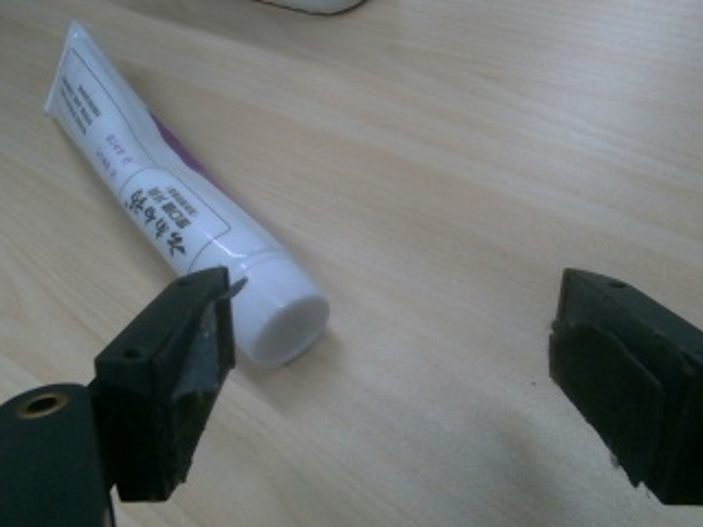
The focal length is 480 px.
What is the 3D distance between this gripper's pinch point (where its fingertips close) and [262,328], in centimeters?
3.5

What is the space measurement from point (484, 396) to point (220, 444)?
7.4cm

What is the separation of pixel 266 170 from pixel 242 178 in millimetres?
10

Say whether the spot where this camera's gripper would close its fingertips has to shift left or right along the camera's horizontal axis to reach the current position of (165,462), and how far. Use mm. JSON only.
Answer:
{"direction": "left", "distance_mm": 34}

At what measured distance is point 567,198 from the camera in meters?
0.17

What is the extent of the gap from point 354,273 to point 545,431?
0.240ft

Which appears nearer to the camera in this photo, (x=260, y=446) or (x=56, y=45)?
(x=260, y=446)

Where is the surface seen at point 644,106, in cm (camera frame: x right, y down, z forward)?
(11.6, -6.2, 18.8)

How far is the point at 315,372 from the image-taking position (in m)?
0.14

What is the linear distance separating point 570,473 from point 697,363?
0.07 m

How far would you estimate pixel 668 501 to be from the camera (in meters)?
0.07

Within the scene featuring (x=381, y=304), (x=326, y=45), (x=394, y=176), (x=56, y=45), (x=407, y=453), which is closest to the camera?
(x=407, y=453)

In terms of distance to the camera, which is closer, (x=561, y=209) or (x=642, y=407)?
(x=642, y=407)

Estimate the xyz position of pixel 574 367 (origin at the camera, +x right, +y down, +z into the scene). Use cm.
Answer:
(4.2, 2.0, 9.0)

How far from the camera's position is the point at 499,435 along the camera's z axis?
0.12 metres

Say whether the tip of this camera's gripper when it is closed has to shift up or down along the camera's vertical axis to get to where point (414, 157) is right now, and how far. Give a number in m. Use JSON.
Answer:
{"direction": "up", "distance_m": 0.048}

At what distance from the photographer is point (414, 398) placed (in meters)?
0.13

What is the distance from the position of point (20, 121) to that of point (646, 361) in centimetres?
28.4

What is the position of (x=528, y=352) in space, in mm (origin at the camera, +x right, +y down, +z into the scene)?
(51, 25, 137)

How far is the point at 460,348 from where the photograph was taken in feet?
0.46

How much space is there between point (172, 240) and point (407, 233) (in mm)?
77

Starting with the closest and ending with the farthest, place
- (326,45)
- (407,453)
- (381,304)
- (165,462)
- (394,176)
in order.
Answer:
(165,462) → (407,453) → (381,304) → (394,176) → (326,45)

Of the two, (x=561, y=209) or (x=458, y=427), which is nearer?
(x=458, y=427)

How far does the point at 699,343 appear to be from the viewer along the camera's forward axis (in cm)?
6.6

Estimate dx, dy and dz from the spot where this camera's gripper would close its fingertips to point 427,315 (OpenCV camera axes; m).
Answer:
(0.015, 0.009, 0.035)

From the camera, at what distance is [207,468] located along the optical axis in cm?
12.9

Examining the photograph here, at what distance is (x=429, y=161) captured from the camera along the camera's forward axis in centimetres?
18.5
